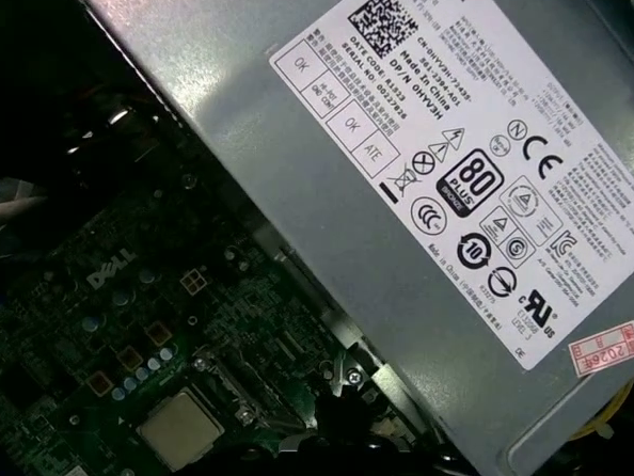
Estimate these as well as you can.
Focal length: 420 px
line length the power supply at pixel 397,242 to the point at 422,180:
1.3 cm.
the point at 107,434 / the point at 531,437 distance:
20.3 cm.
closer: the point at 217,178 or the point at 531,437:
The point at 531,437.
